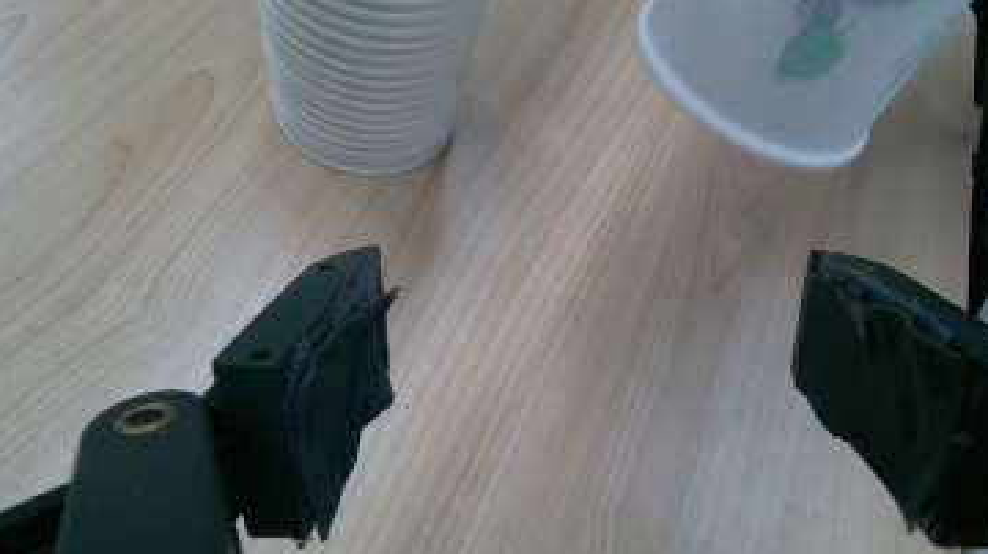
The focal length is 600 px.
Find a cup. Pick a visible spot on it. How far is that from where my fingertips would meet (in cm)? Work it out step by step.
Where the fingertips would meet: at (586, 311), depth ≈ 11.2 cm
Cup: at (371, 9), depth ≈ 16.3 cm
Forward = object depth − fingertip depth = 16.3 − 11.2 = 5.1 cm
Right of the fingertips ≈ -5.4 cm
Down from the fingertips ≈ -8.0 cm
Straight-line distance = √(forward² + right² + down²) = √(5.1² + (-5.4)² + (-8.0)²) = 10.9 cm
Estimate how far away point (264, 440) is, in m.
0.071
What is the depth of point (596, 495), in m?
0.199
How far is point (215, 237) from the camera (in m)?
0.203
